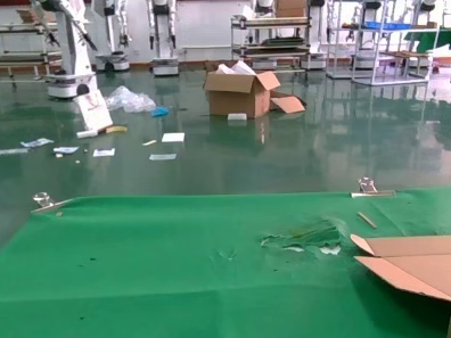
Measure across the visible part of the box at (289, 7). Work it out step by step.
Physical size ≈ 31.5 cm
Edges: (277, 7), (305, 7)
Apparent size = 305 - 277 = 28 px
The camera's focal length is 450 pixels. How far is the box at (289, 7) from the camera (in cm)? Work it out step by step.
Distance from the camera = focal length · physical size / apparent size = 450 · 31.5 / 28 = 506.2 cm
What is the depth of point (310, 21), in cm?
495.2
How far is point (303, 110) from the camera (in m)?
4.16
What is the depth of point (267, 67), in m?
5.09
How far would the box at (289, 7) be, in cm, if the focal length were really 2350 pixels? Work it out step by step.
Distance from the camera = focal length · physical size / apparent size = 2350 · 31.5 / 28 = 2643.8 cm
